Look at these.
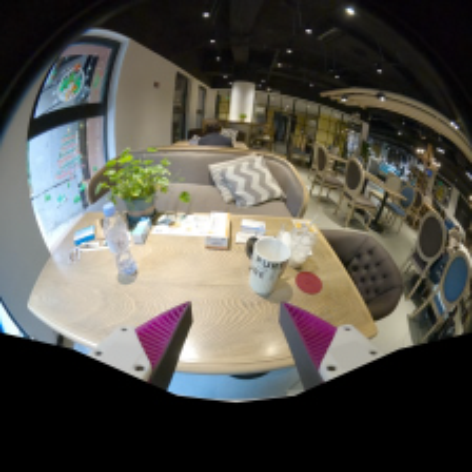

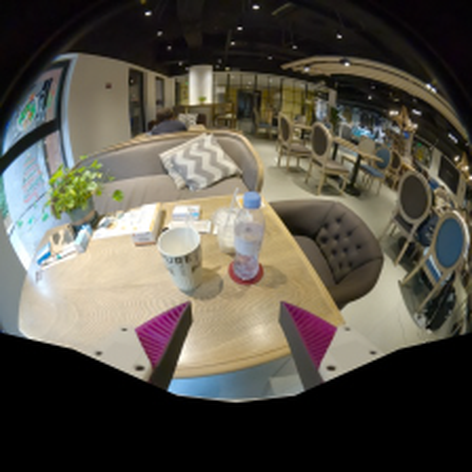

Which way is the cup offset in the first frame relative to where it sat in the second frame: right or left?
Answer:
Right
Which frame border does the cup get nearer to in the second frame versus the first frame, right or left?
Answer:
Left
